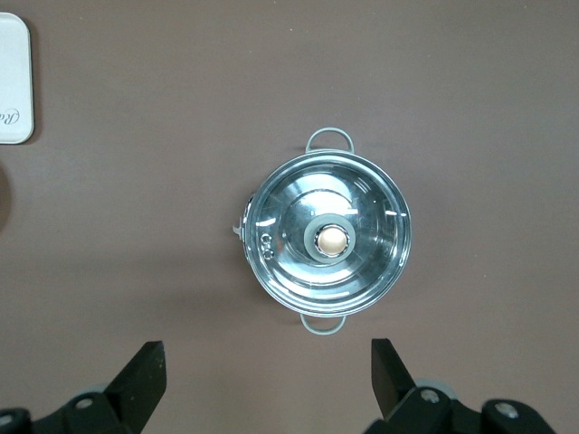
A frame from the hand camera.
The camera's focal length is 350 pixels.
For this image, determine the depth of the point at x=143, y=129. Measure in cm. 62.0 centimeters
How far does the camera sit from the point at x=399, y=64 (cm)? 61.4 centimeters
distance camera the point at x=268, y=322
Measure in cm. 64.8 centimeters
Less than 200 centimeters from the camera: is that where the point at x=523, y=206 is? yep
